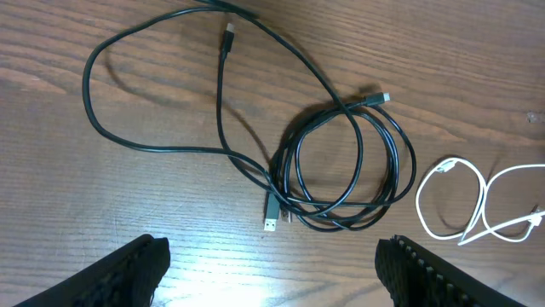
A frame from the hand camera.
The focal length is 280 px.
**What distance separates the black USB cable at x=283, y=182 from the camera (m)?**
0.287 meters

